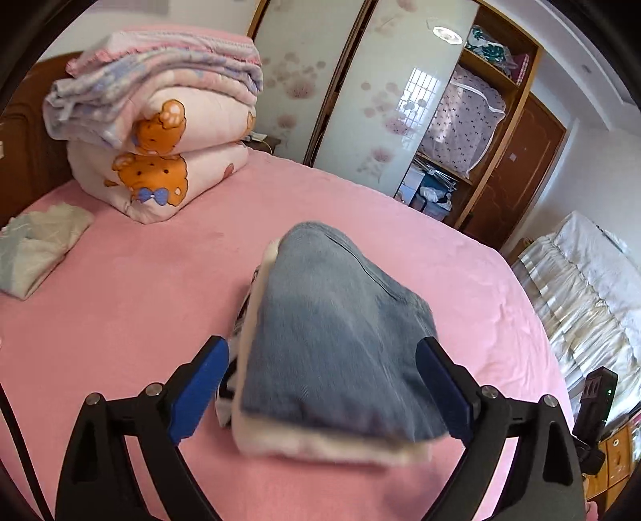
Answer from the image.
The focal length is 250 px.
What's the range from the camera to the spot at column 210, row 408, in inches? 11.3 inches
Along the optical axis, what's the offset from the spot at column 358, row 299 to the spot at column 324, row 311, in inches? -2.0 inches
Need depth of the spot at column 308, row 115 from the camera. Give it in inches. 61.5 inches
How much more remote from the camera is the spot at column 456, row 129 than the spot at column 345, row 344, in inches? 49.4 inches
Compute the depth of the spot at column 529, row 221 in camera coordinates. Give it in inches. 82.4 inches
